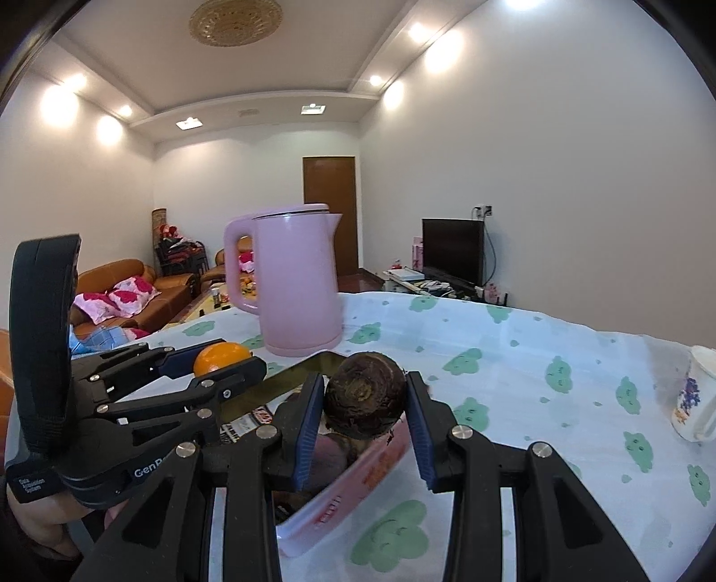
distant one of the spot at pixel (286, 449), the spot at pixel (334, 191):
spot at pixel (334, 191)
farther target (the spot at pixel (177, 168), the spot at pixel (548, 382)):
spot at pixel (177, 168)
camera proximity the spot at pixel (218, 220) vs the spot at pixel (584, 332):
spot at pixel (584, 332)
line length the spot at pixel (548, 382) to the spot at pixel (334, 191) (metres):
4.44
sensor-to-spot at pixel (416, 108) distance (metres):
2.22
